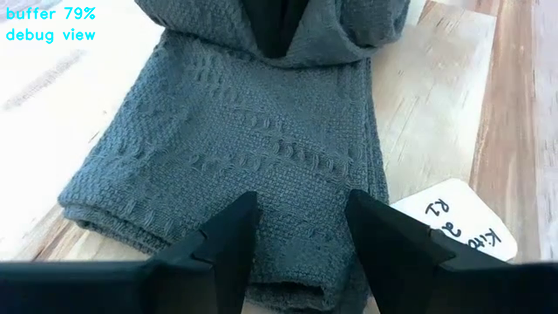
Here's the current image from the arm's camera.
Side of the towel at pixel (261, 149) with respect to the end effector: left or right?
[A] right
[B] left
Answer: B
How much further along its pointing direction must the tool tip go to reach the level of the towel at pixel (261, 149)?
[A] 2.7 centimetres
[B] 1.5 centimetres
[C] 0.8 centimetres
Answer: A
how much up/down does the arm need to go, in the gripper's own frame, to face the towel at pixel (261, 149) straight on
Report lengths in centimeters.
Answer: up: 1.5 centimetres
